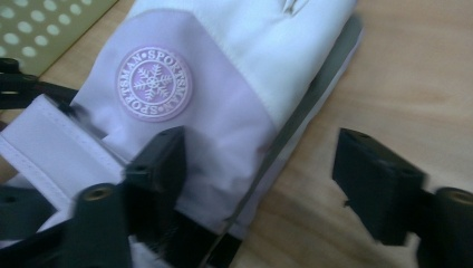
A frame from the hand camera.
Does the left side of the frame lie nearer to the round snowflake badge than the right side does?
Answer:
Yes.
Suppose two grippers wait at opposite side edges of the image. Which one, right or left, has the longer reach to the round snowflake badge?
Answer:
Right.
